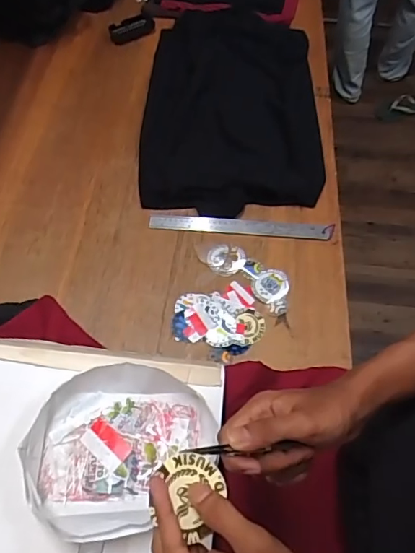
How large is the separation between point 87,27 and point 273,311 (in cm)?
82.6

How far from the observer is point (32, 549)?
500 mm

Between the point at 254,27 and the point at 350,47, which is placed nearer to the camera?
the point at 254,27

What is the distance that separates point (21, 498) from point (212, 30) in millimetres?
1018

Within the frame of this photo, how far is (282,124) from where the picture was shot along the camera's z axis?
968 millimetres

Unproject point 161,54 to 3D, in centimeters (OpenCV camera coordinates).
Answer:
(-10.5, -50.5, 103.2)

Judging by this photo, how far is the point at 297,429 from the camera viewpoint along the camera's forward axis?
39.9cm

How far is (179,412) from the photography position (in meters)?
0.557

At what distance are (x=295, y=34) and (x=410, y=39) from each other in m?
1.159

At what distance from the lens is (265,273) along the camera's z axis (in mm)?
827

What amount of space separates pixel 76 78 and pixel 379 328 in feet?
4.079

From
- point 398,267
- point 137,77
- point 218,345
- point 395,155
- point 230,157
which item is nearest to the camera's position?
point 218,345

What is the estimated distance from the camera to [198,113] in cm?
95.7

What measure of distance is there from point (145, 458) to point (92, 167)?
59.0 centimetres

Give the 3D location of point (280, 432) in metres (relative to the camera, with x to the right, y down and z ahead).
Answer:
(0.059, 0.125, 0.398)

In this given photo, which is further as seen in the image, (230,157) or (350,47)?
(350,47)

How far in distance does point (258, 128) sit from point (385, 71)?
155.6 cm

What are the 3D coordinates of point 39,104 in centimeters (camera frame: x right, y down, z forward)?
(-36.0, -37.0, 98.3)

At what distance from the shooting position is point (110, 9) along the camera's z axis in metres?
1.101

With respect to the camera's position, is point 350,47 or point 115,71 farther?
point 350,47

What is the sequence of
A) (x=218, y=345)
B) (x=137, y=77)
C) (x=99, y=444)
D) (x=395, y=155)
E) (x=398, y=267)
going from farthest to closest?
(x=395, y=155) → (x=398, y=267) → (x=137, y=77) → (x=218, y=345) → (x=99, y=444)

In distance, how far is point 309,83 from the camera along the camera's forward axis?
1043mm

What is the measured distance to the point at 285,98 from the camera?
1.005m
